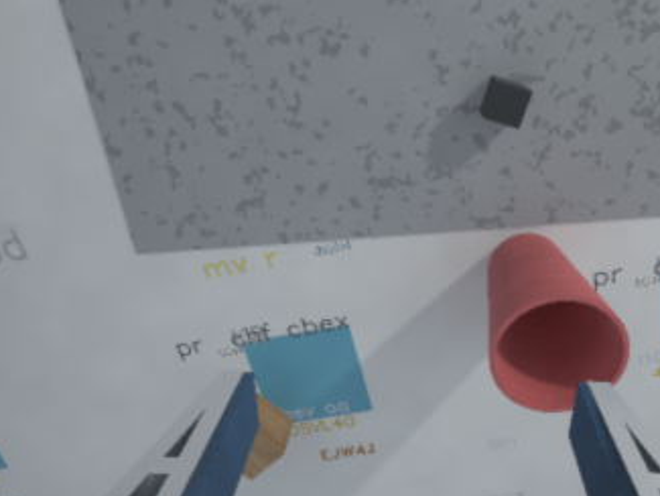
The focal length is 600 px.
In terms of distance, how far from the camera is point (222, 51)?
367 mm

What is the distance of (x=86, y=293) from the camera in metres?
0.451

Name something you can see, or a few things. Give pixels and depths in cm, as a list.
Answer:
- block [504,102]: 33.3 cm
- cup [549,332]: 36.8 cm
- cube [267,438]: 44.4 cm

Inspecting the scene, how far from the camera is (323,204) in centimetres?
39.8

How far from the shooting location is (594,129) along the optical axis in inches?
13.91

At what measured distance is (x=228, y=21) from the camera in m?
0.360

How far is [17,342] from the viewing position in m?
0.477

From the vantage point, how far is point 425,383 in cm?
44.9

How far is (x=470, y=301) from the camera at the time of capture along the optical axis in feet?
1.362
